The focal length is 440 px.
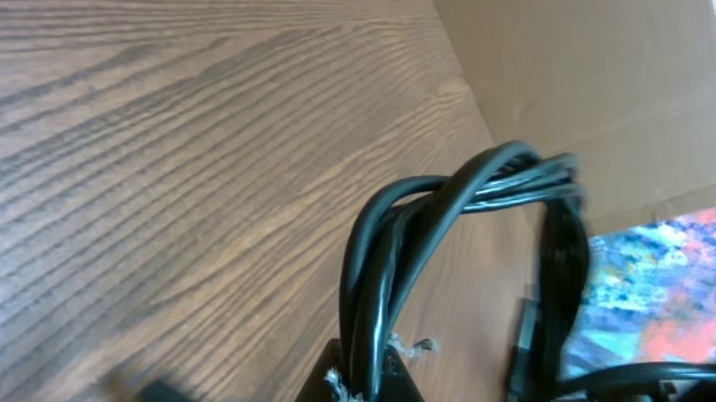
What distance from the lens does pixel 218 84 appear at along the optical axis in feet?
0.94

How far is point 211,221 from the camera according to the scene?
0.24 m

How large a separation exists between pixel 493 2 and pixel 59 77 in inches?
32.31

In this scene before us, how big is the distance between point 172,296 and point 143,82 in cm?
11.5

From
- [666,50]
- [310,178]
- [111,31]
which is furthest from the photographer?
[666,50]

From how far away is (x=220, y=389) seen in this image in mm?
215

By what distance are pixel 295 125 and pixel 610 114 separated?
73.8 centimetres

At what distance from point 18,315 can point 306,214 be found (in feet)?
0.60

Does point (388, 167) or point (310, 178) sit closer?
point (310, 178)

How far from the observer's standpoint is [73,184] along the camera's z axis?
0.19 metres

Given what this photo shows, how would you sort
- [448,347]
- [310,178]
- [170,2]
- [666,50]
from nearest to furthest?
[170,2], [310,178], [448,347], [666,50]

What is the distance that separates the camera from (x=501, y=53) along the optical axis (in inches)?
34.09

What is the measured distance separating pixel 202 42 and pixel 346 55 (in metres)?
0.20

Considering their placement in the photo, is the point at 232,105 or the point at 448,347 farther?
the point at 448,347

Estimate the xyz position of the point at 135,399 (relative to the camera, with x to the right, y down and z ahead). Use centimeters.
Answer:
(-9.2, 8.3, 18.1)

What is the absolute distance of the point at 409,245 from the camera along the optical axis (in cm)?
8.4

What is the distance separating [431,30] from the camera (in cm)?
80.1

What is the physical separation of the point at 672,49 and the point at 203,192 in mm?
871

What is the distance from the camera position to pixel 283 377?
0.822ft

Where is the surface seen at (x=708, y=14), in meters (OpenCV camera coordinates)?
(0.600, -0.320, 0.730)

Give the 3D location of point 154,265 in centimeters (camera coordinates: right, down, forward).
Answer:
(-9.6, 3.1, 20.8)

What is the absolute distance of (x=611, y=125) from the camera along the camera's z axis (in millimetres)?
840
